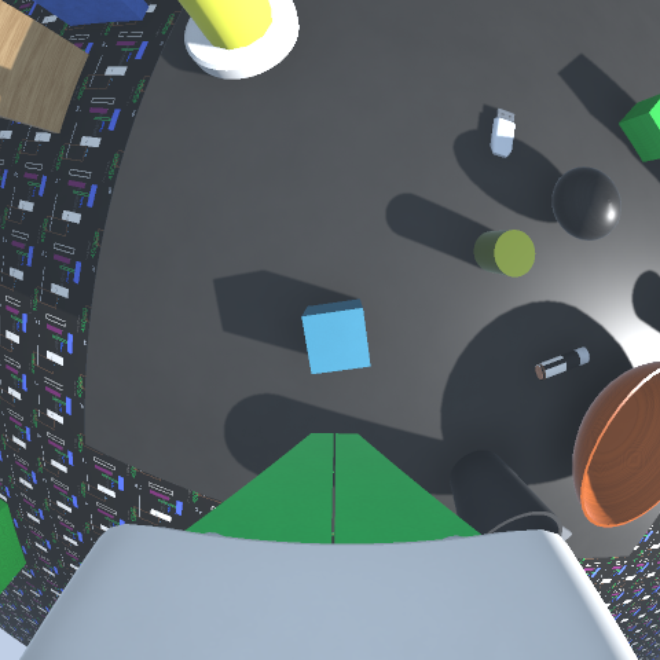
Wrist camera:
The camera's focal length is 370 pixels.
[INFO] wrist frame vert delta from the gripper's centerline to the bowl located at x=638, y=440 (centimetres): 12 down
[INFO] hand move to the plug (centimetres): 13 to the right, 15 up and 16 forward
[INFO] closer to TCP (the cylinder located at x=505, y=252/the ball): cylinder
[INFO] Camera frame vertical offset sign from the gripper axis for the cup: down
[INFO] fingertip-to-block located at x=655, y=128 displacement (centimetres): 27 to the right, 18 up and 13 forward
